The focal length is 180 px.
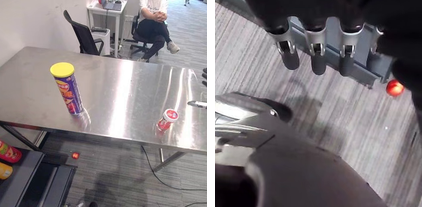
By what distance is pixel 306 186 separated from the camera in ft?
0.34

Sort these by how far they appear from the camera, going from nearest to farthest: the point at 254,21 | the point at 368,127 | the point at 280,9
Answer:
the point at 280,9, the point at 254,21, the point at 368,127

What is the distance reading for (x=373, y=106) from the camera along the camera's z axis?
63.3 cm

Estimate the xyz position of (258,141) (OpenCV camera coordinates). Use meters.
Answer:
(-0.056, 0.036, 0.176)

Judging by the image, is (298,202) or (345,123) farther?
(345,123)

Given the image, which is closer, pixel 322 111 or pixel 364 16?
pixel 364 16

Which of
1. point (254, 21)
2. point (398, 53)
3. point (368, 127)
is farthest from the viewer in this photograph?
point (368, 127)

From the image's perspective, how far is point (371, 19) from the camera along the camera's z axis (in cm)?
6.7

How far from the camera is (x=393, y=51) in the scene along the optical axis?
0.07 metres

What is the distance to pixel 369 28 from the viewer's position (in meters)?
0.48

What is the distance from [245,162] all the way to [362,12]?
10.8cm

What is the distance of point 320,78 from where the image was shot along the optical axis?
23.75 inches

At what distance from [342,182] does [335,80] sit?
20.15 inches

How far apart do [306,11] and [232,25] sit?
0.56 metres

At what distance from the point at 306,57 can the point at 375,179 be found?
49.1cm

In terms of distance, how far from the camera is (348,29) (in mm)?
129

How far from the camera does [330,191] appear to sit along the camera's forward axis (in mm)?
102

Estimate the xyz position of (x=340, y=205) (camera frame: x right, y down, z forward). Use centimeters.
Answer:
(1.2, 5.5, 9.3)

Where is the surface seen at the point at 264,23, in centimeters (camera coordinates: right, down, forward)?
(-2.8, -4.3, 10.4)

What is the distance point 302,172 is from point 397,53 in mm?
91

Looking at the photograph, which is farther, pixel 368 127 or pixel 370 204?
pixel 368 127

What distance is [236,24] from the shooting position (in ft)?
1.86
